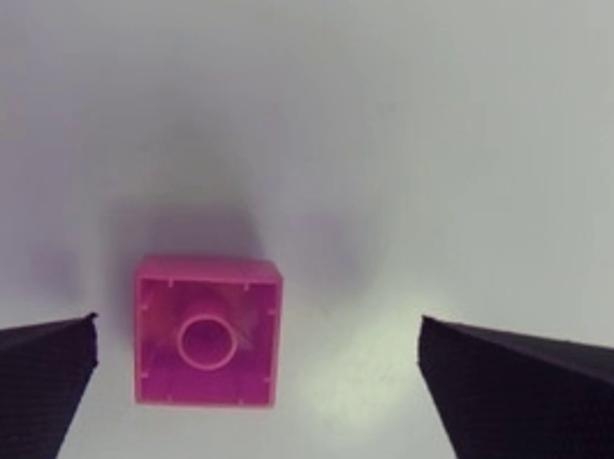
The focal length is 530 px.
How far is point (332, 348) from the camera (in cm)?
13.8
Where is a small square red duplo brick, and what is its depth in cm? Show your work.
Pixel: (205, 295)
Endpoints: (136, 329), (277, 333)
Apparent size = √((277 − 136)² + (333 − 329)²) = 141 px
Actual size ≈ 3.1 cm
Distance from the camera = focal length × actual size / apparent size = 530 × 3.1 / 141 = 11.7 cm
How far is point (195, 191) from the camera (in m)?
0.130
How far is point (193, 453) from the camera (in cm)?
13.6
